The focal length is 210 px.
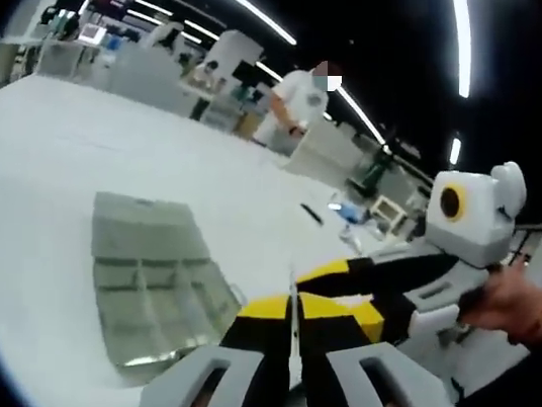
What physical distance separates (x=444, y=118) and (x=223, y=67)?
4559 millimetres

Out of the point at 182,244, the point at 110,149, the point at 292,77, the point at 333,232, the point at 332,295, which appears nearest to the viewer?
the point at 332,295

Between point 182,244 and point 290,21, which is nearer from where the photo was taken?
point 182,244

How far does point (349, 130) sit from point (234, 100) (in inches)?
114.44

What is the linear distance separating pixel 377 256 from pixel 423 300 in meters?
0.066

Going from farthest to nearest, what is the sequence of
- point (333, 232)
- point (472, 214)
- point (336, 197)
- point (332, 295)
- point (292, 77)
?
1. point (292, 77)
2. point (336, 197)
3. point (333, 232)
4. point (332, 295)
5. point (472, 214)

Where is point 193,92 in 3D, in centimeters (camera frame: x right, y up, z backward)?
(-107.7, 148.0, -250.6)

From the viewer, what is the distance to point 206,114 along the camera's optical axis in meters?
2.825

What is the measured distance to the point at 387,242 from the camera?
993mm

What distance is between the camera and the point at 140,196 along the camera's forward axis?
0.361 meters

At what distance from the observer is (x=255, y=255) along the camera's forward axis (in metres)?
0.414

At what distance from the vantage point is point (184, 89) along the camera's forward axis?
7.888 ft

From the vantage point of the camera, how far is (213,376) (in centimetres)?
4.7

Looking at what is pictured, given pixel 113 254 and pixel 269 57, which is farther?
pixel 269 57

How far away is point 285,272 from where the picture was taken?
41.4cm

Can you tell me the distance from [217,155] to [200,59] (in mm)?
4728

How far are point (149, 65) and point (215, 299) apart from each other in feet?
4.120

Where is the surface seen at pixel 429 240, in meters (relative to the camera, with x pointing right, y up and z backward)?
(0.138, -0.033, -0.150)

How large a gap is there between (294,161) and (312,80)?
0.831 metres

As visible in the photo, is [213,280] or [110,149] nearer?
[213,280]

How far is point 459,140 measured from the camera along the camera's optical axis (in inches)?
104.31

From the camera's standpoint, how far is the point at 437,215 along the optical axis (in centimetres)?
13.2

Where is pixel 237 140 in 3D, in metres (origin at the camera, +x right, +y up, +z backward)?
(-0.206, 0.374, -1.236)
